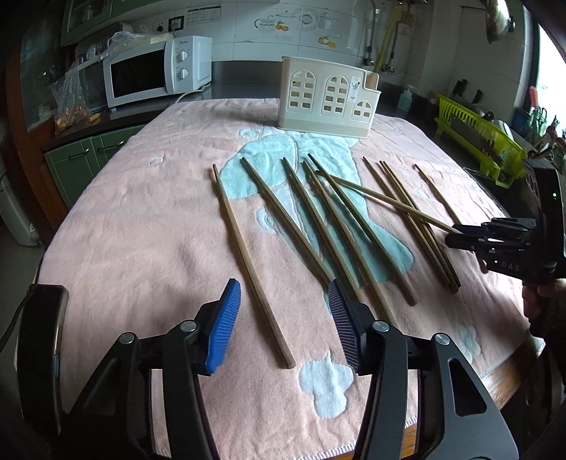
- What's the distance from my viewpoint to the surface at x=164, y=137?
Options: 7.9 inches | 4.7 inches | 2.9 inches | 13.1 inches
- 13.1 inches
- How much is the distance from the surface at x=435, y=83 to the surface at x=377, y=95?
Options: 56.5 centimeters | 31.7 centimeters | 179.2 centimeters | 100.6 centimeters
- 100.6 centimeters
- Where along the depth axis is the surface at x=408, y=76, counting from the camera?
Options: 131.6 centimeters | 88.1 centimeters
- 88.1 centimeters
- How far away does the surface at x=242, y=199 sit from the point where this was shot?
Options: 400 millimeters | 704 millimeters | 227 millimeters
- 227 millimeters
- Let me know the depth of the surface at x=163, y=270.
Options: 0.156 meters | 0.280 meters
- 0.156 meters
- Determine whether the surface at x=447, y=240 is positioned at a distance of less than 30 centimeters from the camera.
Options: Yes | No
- Yes
